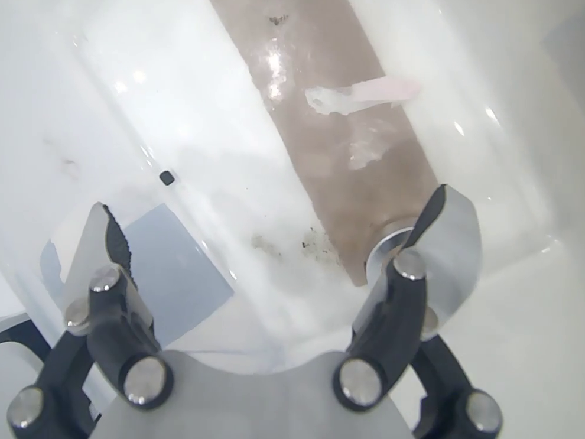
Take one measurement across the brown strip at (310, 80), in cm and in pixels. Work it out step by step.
Physical span ~ 5.7 cm
Edge pixels: (266, 104), (372, 49)
Span in the image = sqrt((372 - 266)**2 + (104 - 49)**2) = 119 px
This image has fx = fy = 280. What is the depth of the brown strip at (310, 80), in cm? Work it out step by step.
Depth = focal length * physical span / span in the image = 280 * 5.7 / 119 = 13.4 cm
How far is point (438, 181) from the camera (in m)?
0.135
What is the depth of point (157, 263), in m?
0.202
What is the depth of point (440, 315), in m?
0.077
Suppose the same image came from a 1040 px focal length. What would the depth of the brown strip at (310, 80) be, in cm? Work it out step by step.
Depth = focal length * physical span / span in the image = 1040 * 5.7 / 119 = 49.8 cm
